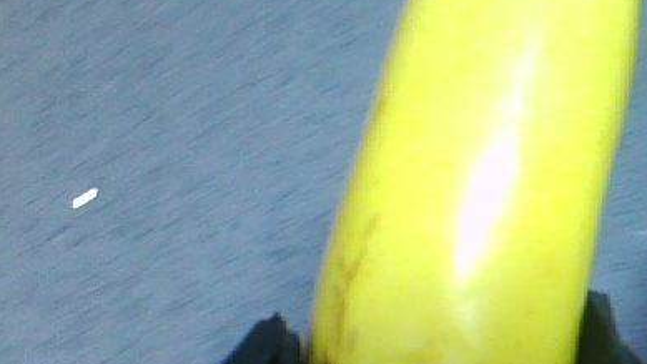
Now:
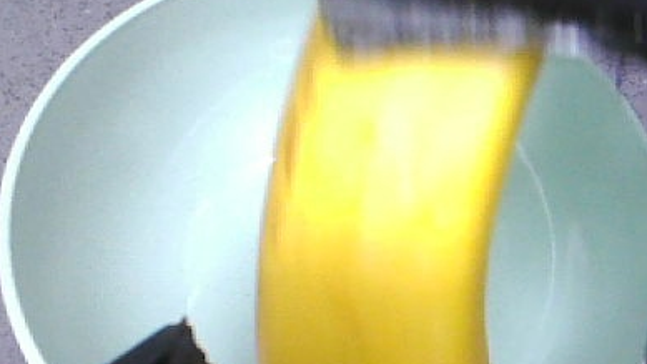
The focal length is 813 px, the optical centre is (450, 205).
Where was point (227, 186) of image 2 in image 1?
out of view
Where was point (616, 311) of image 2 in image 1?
out of view
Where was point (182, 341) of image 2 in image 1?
on the gripper
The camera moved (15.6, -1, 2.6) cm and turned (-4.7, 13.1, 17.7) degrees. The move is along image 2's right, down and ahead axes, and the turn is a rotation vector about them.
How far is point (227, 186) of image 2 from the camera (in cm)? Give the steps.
In image 1: out of view, so can't triangulate
Depth by eye ≈ 32.0 cm
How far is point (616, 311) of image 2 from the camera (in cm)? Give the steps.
In image 1: out of view, so can't triangulate
Depth by eye ≈ 25.5 cm
